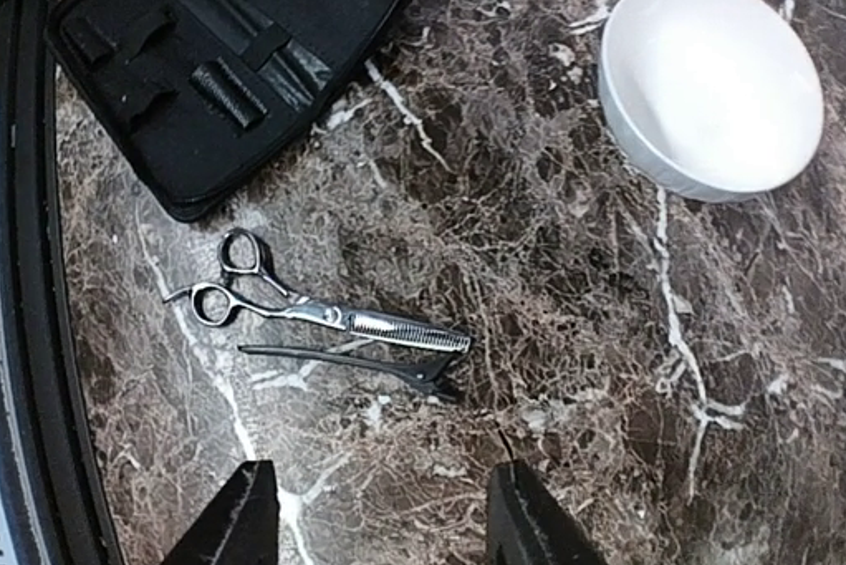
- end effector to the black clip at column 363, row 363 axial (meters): 0.150
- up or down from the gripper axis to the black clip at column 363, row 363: down
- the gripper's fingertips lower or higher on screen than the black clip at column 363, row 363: lower
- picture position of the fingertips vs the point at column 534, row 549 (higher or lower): higher
